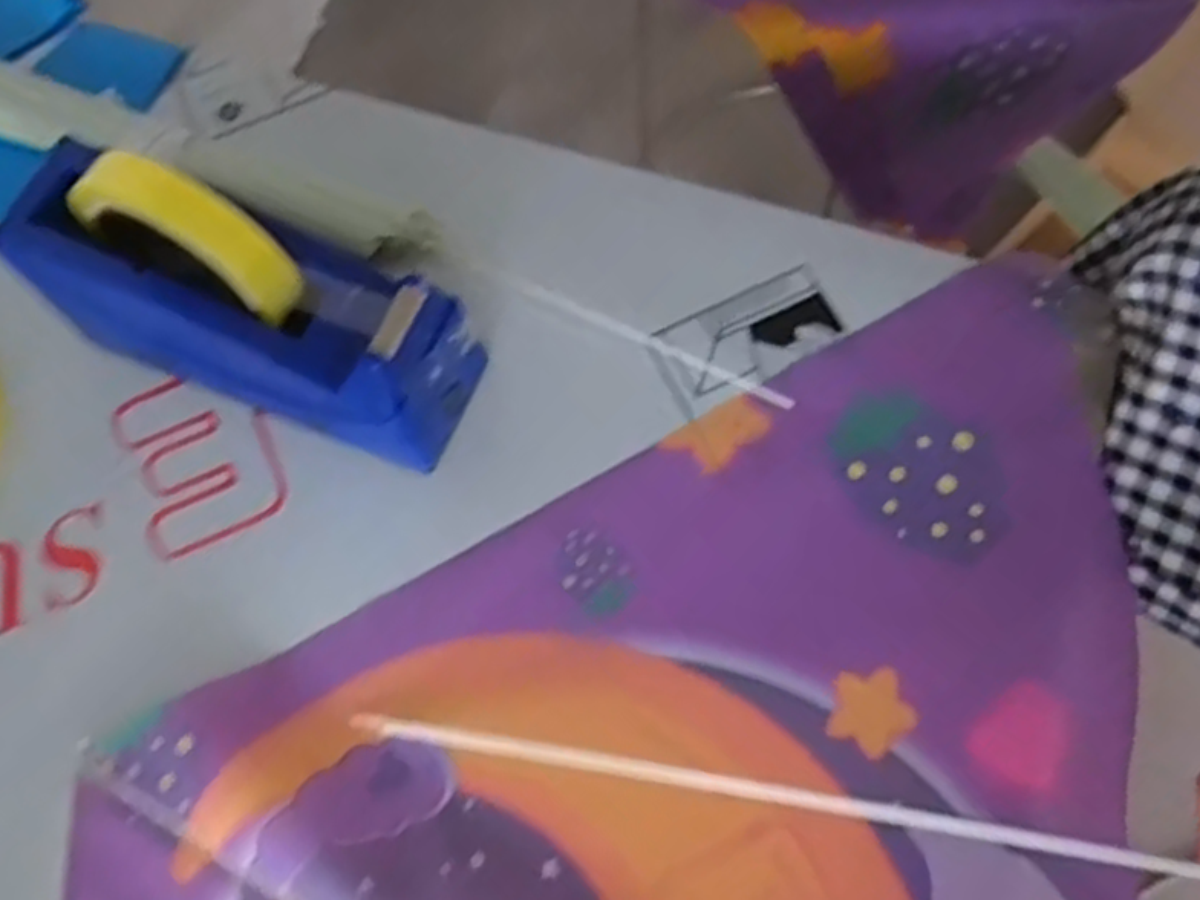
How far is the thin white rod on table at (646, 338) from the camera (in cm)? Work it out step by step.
Opposite edges: (467, 261), (792, 408)
True size ≈ 17.9 cm
Apparent size = √((792 - 467)² + (408 - 261)²) = 357 px
Focal length ≈ 1020 px
Depth = focal length × true size / apparent size = 1020 × 17.9 / 357 = 51.1 cm
